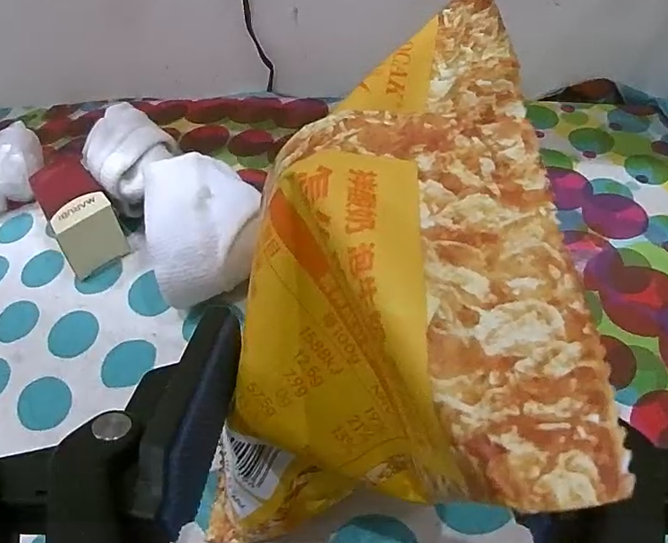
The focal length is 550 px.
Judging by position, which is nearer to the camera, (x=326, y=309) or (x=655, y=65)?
(x=326, y=309)

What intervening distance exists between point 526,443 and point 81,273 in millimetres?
211

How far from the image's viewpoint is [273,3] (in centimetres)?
27.8

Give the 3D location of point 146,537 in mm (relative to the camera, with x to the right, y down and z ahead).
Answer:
(-27, 39, 69)

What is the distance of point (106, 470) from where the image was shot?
0.071 m

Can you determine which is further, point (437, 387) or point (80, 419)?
point (80, 419)

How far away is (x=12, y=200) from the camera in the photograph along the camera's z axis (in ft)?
0.865

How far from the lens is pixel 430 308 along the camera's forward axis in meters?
0.068

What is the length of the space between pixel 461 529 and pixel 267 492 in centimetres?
5.6

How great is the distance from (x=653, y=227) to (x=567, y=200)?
41 millimetres

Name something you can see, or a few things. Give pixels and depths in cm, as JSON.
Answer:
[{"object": "crumpled yellow snack bag", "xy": [424, 254], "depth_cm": 7.3}]

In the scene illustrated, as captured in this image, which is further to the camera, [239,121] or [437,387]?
[239,121]

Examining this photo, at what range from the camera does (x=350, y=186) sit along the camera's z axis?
0.081 metres

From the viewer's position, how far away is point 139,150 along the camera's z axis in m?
0.225

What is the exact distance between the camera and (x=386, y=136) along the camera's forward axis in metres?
0.086

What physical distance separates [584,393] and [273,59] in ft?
0.953

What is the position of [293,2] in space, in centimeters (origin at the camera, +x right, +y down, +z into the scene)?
(-2.4, -14.7, 27.5)

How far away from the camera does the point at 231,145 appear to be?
28.3cm
